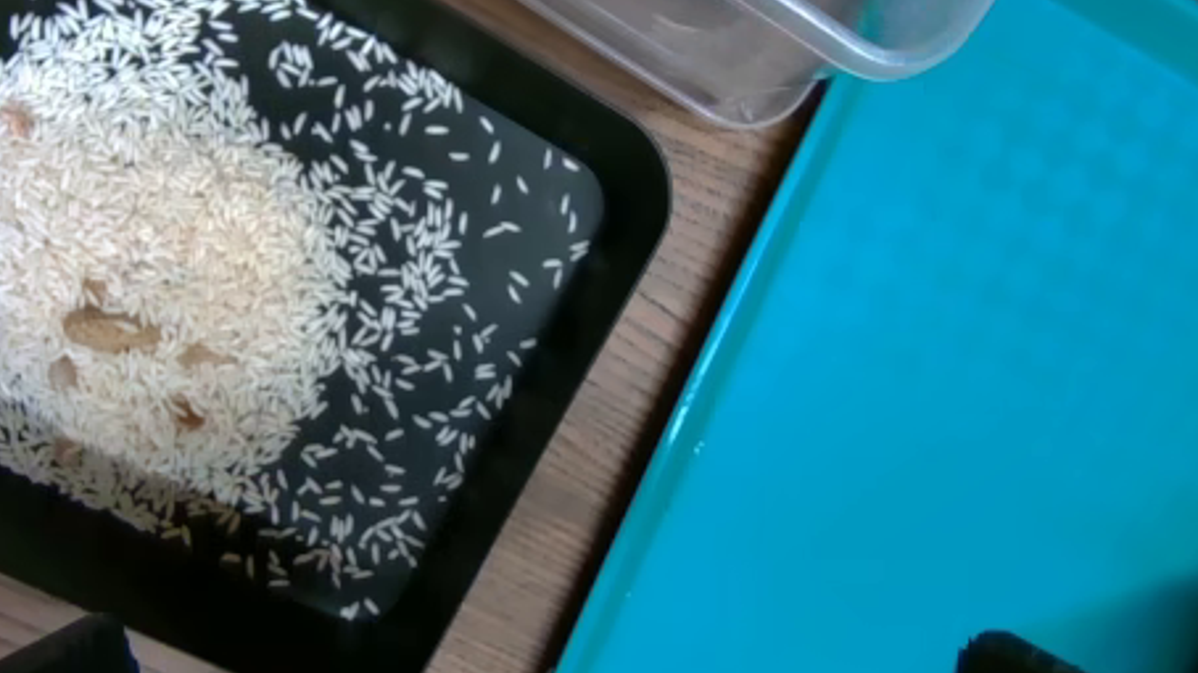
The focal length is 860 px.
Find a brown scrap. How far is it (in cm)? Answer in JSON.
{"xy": [104, 331], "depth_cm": 25.2}
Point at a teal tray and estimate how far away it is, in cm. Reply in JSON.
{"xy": [1048, 349], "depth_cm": 29.8}
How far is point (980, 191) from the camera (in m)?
0.287
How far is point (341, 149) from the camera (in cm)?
25.6
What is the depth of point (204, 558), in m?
0.266
